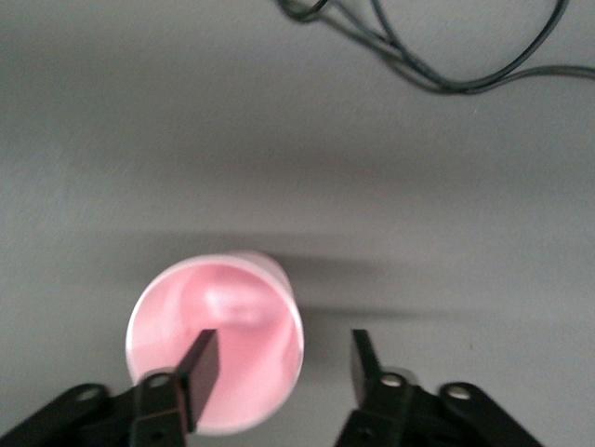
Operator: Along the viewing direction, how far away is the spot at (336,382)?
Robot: approx. 23.8 cm
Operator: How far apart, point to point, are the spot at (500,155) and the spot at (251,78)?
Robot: approx. 16.5 cm
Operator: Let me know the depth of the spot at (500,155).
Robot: approx. 22.7 cm
